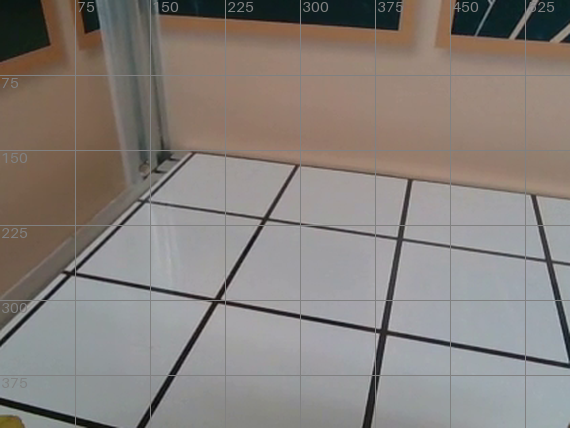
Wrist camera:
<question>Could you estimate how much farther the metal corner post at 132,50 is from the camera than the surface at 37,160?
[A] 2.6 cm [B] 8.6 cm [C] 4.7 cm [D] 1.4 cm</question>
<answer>[B] 8.6 cm</answer>
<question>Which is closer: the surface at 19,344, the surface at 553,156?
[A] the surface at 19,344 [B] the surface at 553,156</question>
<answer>[A] the surface at 19,344</answer>
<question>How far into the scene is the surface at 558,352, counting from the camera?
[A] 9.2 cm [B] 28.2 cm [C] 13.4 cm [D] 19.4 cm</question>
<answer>[B] 28.2 cm</answer>
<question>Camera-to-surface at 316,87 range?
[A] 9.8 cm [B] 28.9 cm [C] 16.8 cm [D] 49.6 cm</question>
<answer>[D] 49.6 cm</answer>
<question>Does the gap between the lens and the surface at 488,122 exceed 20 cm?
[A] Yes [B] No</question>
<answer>[A] Yes</answer>
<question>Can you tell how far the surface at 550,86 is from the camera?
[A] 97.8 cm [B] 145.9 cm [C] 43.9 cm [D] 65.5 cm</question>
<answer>[C] 43.9 cm</answer>
